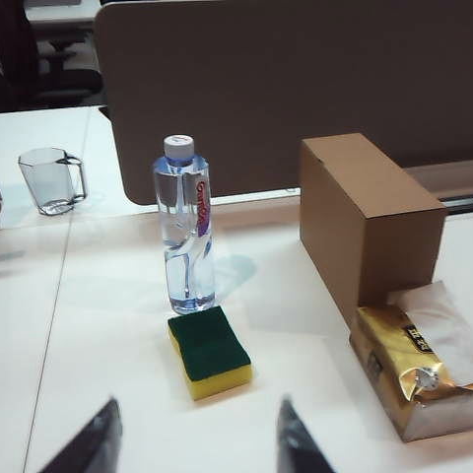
1. Which piece, right or left, would the sponge at 217,364 land in if the picture were sliced top to bottom at a point between the sponge at 217,364 and the tissue pack at 425,404?
(a) right (b) left
(b) left
2. Comparing the sponge at 217,364 with the brown cardboard box at 372,224, is it an error to call the sponge at 217,364 the smaller one?
(a) yes (b) no
(b) no
3. If the sponge at 217,364 is struck on the side facing toward the tissue pack at 425,404, which way does it get knocked from the camera's view, right or left?
(a) left (b) right
(a) left
4. If I add a logo on one half, which half makes it overlap the brown cardboard box at 372,224, right or left?
(a) left (b) right
(b) right
